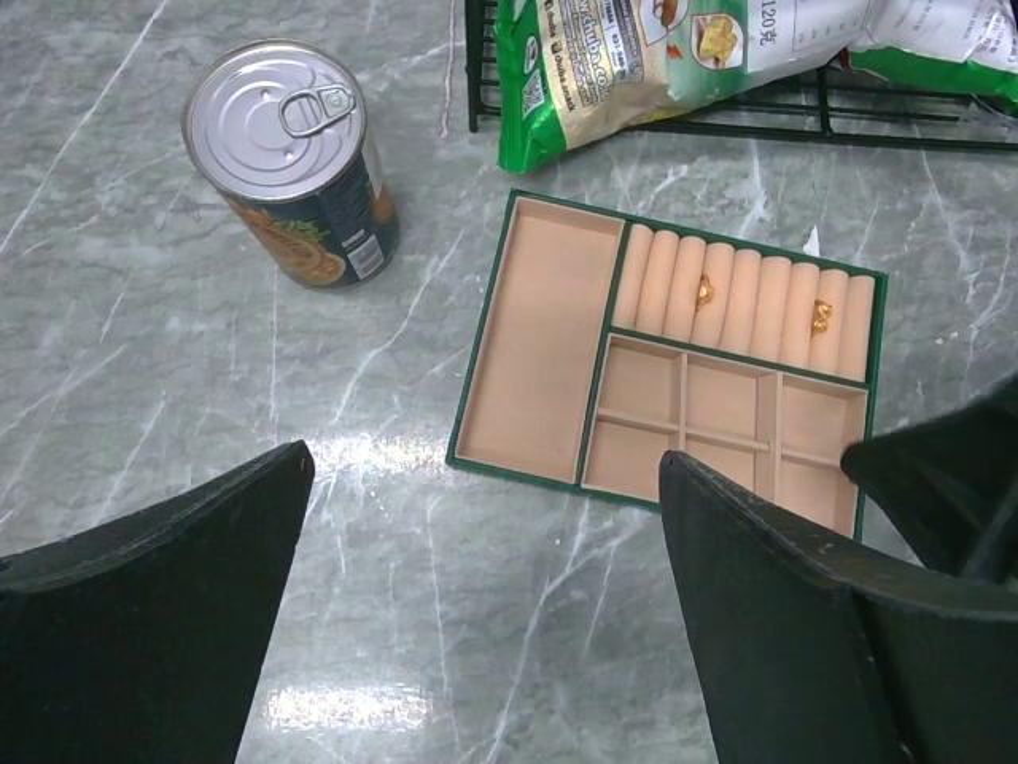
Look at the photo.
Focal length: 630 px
> How wide does the tin can measure? Roughly is fine. Reply in plain English.
roughly 3 inches
> Give an estimate of the overall length of the tin can. Roughly is fine. Reply in plain English.
That's around 5 inches.
> Is the tin can nearer to the camera than the green snack bag near column 589, row 67, or the other way round? Reply in plain English.
The tin can is closest.
> Distance of the tin can near column 274, row 128 relative to the green jewelry box near column 638, row 338? Roughly is fine. Reply in plain English.
I get 8 inches.
> Depth estimate for the green jewelry box, please. Roughly is fine. Reply in plain English.
Estimated at 13 inches.
